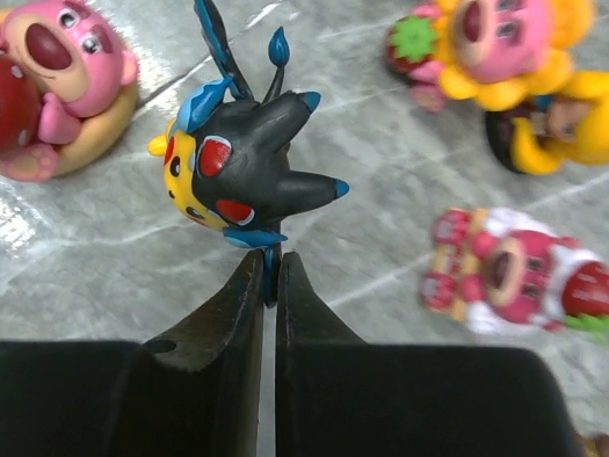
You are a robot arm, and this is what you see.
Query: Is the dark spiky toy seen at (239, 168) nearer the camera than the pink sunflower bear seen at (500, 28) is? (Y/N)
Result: Y
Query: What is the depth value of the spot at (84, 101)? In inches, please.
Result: Its depth is about 5.2in.
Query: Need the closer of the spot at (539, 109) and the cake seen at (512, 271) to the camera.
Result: The cake seen at (512, 271) is closer to the camera.
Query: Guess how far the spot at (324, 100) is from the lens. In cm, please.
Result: Roughly 19.0cm.
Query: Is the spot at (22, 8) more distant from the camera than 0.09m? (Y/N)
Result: Y
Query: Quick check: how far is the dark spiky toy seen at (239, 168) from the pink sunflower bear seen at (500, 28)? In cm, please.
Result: Approximately 11.0cm.
